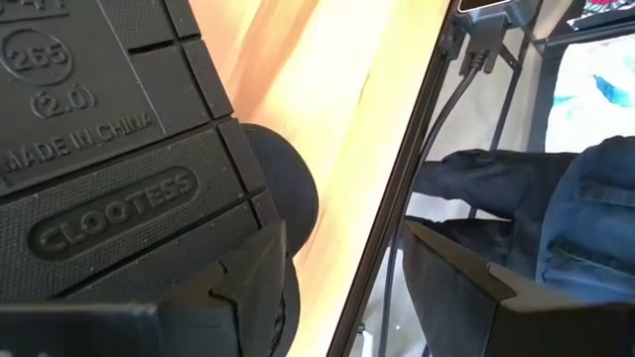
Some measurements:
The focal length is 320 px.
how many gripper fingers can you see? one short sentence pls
Two gripper fingers are visible.
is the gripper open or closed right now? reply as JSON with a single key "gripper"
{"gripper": "open"}
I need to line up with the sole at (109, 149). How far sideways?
left by 7.1 centimetres
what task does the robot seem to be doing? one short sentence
It seems to be handling a piece of footwear at the edge of a wooden table.
